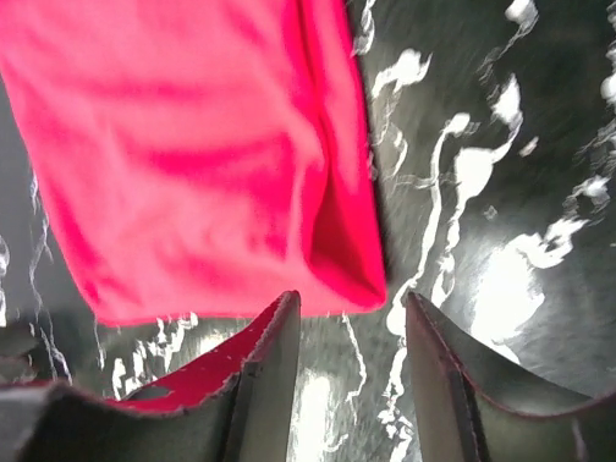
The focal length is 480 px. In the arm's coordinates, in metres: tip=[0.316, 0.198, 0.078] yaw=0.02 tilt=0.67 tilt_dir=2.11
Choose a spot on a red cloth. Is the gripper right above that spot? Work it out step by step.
Red cloth: at (182, 81)
Spot straight below the gripper: (409, 240)
Offset right in the picture ~ -0.100 m
Offset up in the picture ~ 0.067 m
Picture right, in the arm's axes = (cos(yaw), sin(yaw)) = (cos(0.02), sin(0.02)) = (1.000, 0.020)
Picture up, in the arm's axes = (-sin(yaw), cos(yaw)) = (-0.020, 1.000)
Move = offset right * picture right + offset up * picture up = -0.100 * (1.000, 0.020) + 0.067 * (-0.020, 1.000) = (-0.101, 0.065) m
Goal = tip + move = (0.316, 0.198) + (-0.101, 0.065) = (0.215, 0.263) m
Distance to move = sqrt((-0.101)**2 + 0.065**2) = 0.120 m
Lined up (within 0.02 m)? 0.120 >= 0.02, so no
